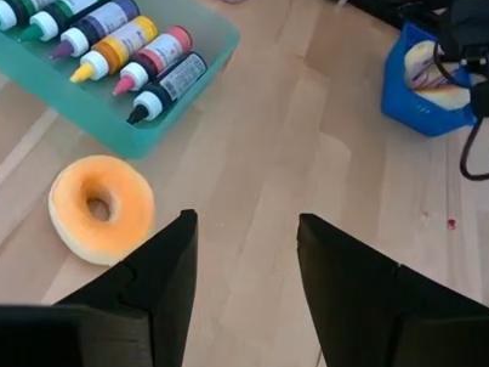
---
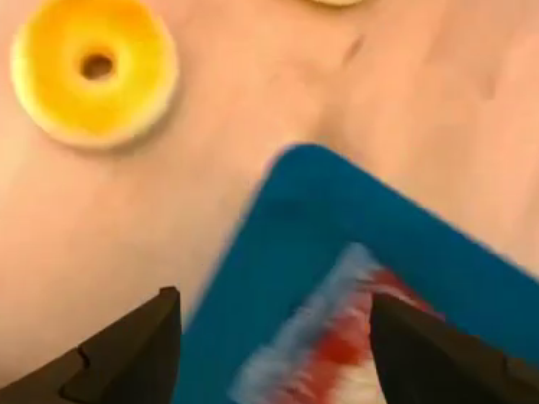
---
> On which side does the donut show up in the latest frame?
left
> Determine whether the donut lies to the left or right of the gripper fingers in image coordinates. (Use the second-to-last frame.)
left
